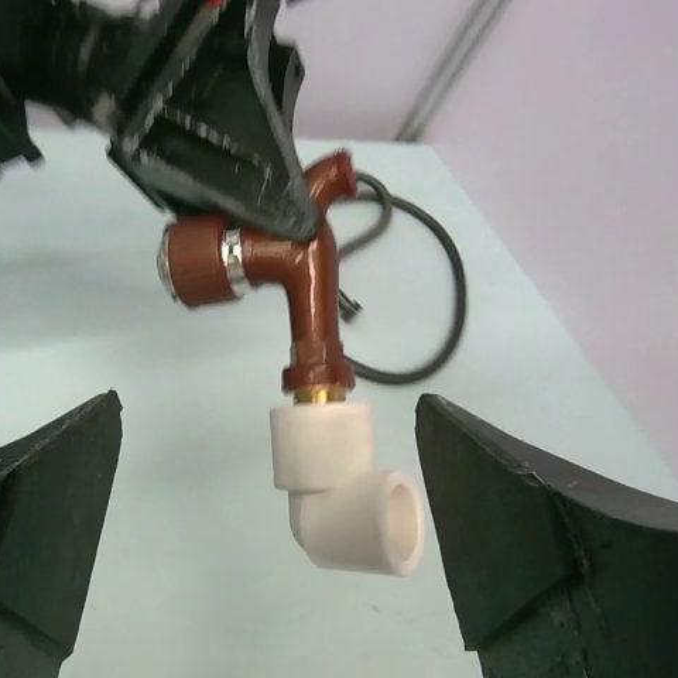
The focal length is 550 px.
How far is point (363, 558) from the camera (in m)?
0.173
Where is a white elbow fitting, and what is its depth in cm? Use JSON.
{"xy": [358, 516], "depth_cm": 17.3}
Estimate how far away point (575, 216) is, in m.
0.702
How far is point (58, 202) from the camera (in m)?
0.565
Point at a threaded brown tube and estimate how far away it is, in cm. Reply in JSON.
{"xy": [301, 267], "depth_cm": 20.8}
